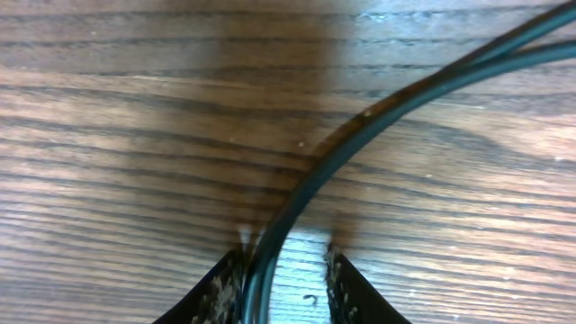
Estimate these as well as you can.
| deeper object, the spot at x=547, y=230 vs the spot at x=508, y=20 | The spot at x=547, y=230 |
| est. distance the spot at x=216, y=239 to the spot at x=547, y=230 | 4.0 inches |
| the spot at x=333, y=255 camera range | 3.5 inches |
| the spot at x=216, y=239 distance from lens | 3.7 inches |
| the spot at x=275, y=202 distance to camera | 3.4 inches |
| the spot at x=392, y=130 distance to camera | 3.1 inches |
